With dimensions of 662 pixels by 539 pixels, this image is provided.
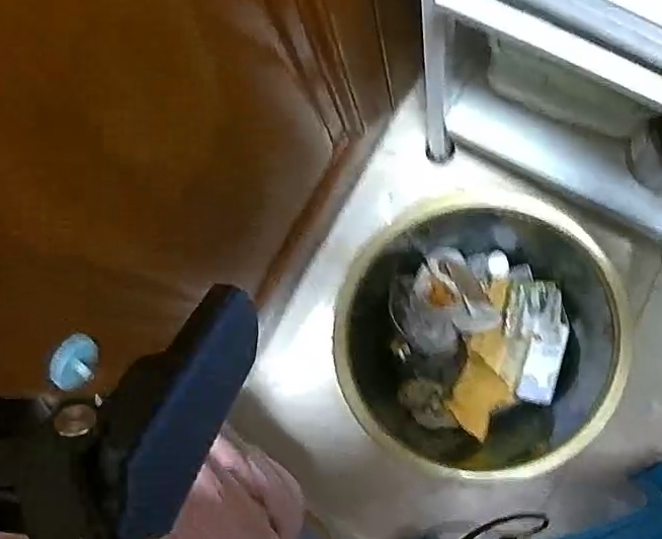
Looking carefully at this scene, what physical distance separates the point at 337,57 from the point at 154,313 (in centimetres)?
26.8

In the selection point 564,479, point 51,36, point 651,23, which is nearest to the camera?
point 51,36

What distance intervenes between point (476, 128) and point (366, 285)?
213 mm

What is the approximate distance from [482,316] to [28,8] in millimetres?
507

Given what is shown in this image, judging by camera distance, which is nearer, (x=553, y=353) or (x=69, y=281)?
(x=69, y=281)

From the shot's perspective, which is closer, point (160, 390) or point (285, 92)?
point (160, 390)

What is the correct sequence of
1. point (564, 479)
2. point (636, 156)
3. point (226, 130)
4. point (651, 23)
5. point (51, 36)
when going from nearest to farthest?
point (51, 36) < point (651, 23) < point (226, 130) < point (636, 156) < point (564, 479)

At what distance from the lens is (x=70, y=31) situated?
241 mm

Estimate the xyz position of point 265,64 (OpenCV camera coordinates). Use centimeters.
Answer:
(-4.8, -13.7, 41.2)

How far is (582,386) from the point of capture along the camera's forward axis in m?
0.539

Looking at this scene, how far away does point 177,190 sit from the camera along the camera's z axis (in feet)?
1.384

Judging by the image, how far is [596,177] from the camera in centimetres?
60.5

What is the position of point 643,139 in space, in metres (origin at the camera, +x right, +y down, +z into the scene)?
(0.296, -0.117, 0.532)

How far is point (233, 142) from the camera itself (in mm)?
451

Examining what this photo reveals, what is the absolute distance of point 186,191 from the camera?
0.436 metres

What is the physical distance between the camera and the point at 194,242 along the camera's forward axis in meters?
0.499

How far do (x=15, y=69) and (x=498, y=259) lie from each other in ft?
1.625

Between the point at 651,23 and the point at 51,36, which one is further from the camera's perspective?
the point at 651,23

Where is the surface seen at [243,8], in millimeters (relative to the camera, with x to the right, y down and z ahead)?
(-56, -148, 343)

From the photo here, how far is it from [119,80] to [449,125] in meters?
0.434

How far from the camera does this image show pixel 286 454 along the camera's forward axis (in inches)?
31.56

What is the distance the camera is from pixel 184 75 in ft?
1.116

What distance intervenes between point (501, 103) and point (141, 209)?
1.340ft
